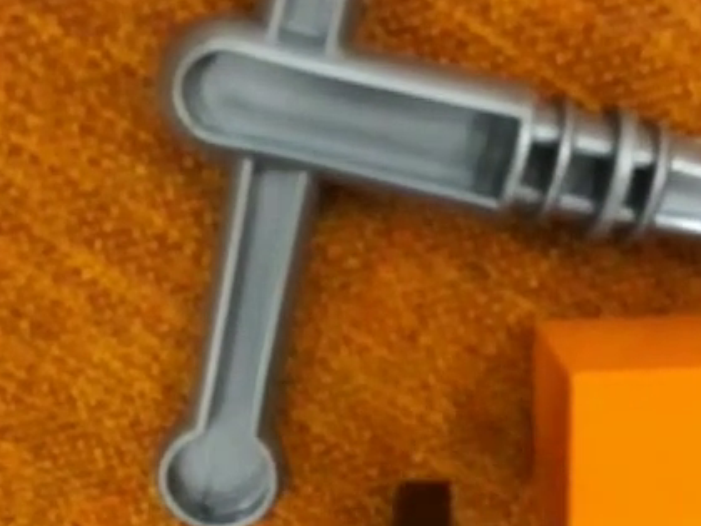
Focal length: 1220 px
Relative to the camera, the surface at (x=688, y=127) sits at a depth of 6.1 inches.
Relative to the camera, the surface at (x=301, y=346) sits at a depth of 6.4 inches.
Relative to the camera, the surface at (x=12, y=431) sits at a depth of 6.5 inches.
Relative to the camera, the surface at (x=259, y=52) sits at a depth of 5.5 inches.
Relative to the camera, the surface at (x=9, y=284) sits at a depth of 6.3 inches.
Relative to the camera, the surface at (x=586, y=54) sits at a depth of 6.0 inches.
